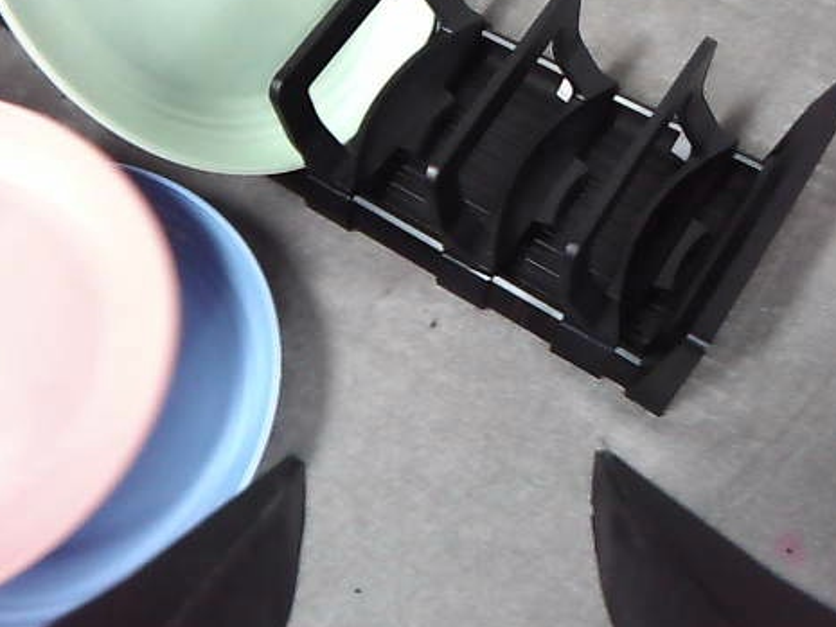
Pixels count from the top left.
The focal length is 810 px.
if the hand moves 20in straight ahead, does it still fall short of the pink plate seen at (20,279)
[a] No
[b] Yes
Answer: a
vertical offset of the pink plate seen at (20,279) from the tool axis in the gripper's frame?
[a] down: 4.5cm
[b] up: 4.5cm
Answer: a
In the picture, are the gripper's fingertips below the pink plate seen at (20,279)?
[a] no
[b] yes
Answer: b
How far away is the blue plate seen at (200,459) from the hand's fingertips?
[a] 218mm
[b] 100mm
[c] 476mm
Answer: a
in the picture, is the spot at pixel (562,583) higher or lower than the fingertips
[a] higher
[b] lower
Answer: b
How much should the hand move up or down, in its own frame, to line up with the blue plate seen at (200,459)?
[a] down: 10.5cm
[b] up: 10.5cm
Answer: a
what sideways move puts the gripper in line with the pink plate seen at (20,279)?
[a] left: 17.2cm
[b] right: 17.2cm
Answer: a
